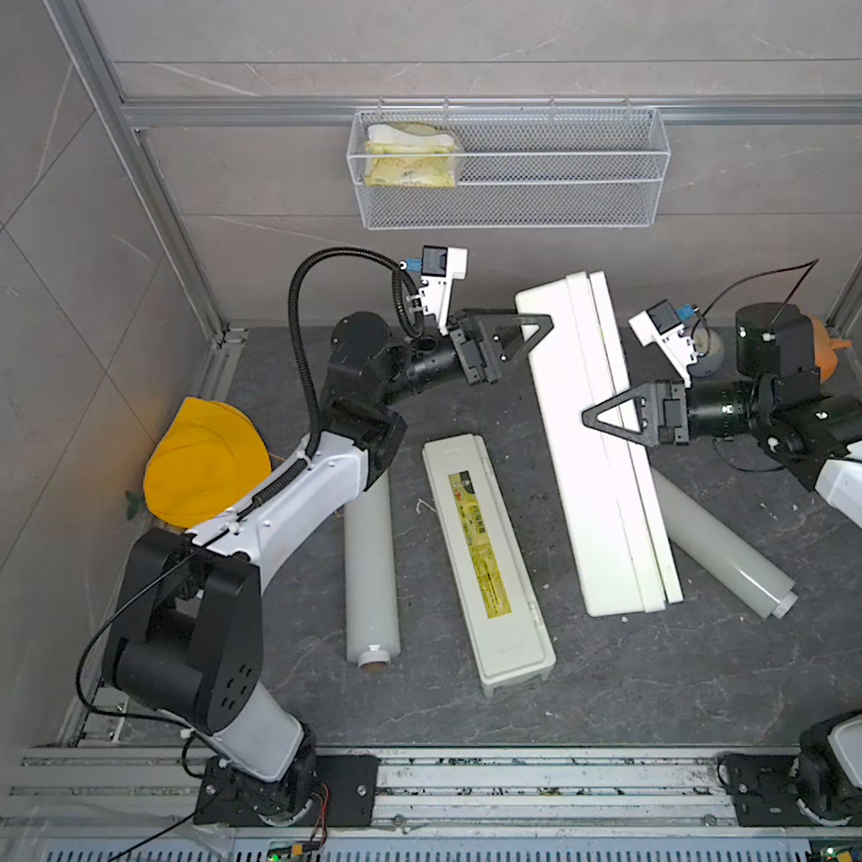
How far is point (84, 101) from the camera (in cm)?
89.0
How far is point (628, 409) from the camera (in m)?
0.644
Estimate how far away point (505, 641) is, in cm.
78.9
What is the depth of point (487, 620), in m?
0.793
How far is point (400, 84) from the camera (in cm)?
91.1
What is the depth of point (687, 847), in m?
0.722
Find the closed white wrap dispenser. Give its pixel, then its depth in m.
(508, 635), 0.792 m
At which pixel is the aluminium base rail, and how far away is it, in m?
(80, 816), 0.737 m
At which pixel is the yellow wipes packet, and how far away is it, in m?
(398, 156), 0.886 m
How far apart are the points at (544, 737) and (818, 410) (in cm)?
51.4
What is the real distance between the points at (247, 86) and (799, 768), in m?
1.077
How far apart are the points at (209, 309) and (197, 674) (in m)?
0.891
